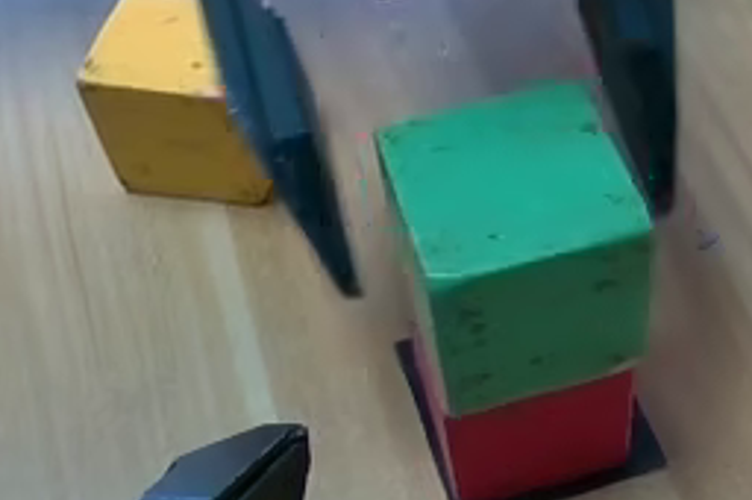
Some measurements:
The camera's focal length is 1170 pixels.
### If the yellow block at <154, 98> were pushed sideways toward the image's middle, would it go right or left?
right

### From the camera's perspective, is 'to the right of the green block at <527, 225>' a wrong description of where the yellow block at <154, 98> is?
yes

